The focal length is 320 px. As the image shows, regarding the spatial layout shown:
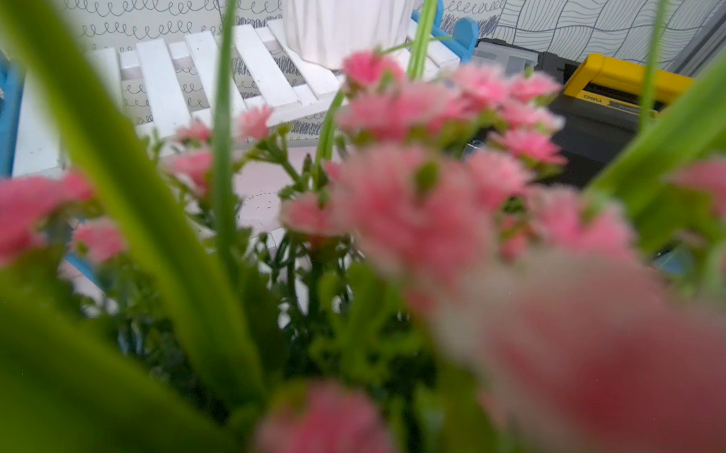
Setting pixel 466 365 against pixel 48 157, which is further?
pixel 48 157

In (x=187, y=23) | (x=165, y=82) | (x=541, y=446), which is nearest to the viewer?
(x=541, y=446)

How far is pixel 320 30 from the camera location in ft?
0.62

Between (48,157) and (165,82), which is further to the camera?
(165,82)

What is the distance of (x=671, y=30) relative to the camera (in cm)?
55.5

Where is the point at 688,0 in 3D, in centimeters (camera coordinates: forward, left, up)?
(52.0, -51.8, 33.9)

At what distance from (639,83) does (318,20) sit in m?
0.37

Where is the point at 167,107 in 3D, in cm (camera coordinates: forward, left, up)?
(16.9, 11.0, 6.3)

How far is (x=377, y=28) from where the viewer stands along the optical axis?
19.0 centimetres

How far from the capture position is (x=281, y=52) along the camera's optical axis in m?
0.22

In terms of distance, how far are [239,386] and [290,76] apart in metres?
0.20

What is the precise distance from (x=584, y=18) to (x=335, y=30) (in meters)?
0.53

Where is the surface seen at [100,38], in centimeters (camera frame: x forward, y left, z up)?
(40.4, 36.4, 24.4)

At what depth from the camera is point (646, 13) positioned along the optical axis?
52.5 cm

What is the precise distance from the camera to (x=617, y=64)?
1.163 feet

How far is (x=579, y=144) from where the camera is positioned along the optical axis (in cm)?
36.2

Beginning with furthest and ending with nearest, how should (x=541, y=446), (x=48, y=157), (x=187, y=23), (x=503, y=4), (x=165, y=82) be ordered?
(x=503, y=4), (x=187, y=23), (x=165, y=82), (x=48, y=157), (x=541, y=446)

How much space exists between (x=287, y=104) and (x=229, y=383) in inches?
6.24

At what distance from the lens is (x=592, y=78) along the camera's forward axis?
1.200 ft

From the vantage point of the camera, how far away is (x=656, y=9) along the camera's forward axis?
512mm

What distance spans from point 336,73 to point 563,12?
1.604 ft

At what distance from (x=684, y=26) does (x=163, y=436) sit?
0.84 m

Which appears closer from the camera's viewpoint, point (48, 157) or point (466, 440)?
point (466, 440)
